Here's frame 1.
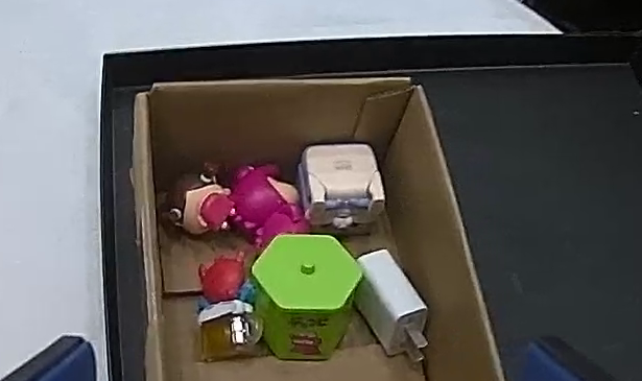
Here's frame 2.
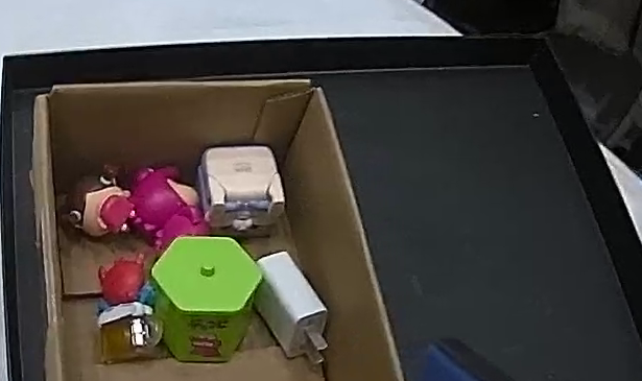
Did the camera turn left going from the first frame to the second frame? No
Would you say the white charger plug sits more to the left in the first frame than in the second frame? No
